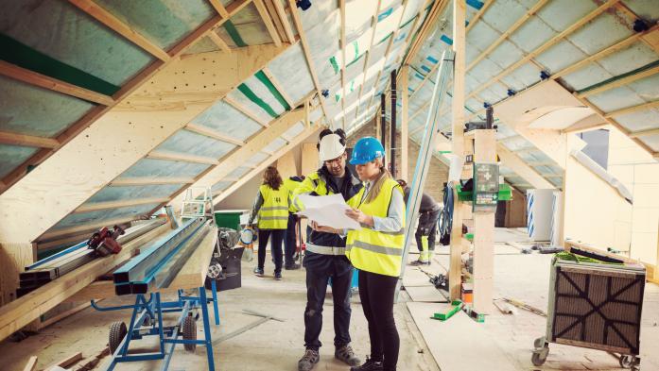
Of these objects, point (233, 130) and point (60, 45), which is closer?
point (60, 45)

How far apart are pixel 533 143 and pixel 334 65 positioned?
462 cm

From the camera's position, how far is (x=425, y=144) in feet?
11.8

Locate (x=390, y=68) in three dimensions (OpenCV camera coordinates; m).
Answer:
(1.24, -2.39, 7.14)

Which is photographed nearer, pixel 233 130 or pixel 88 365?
pixel 88 365

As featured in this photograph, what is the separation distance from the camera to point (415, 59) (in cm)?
695

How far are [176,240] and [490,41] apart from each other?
4.82 metres

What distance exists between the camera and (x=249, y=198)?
910cm

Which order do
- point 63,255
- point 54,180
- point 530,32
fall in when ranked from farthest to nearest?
point 530,32, point 54,180, point 63,255

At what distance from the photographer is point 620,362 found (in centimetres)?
258

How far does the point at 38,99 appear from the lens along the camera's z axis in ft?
5.21

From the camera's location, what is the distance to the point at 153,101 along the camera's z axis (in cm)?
266

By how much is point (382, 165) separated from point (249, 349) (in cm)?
186

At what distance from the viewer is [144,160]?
3.08 meters

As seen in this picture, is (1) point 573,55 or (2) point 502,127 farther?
(2) point 502,127

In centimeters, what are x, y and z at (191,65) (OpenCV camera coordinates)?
(-108, -94, 274)

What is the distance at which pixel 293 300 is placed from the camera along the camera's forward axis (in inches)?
154

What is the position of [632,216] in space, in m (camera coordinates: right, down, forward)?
(4.68, 0.48, 5.39)

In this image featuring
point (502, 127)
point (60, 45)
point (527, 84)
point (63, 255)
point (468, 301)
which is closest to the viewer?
point (60, 45)

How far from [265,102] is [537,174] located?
7070 mm

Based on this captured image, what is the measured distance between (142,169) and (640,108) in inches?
222

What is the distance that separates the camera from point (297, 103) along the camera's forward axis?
4664mm

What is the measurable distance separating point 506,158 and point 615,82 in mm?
4347
